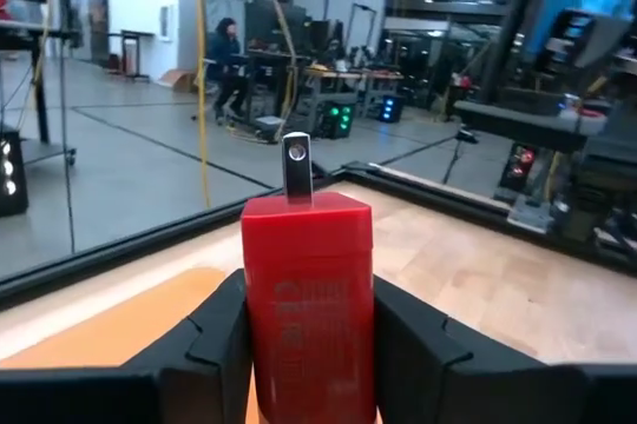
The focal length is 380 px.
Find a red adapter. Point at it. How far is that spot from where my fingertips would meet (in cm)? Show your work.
Where the fingertips would meet: pixel (301, 283), depth ≈ 11.0 cm
Red adapter: pixel (306, 229), depth ≈ 7.9 cm
Ahead = object depth − fingertip depth = 7.9 − 11.0 = -3.1 cm
Right of the fingertips ≈ -0.2 cm
Down from the fingertips ≈ -1.6 cm
Total distance = √(ahead² + right² + down²) = √((-3.1)² + (-0.2)² + (-1.6)²) = 3.5 cm
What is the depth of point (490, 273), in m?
0.463
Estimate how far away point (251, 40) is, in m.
4.540
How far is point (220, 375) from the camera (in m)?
0.062
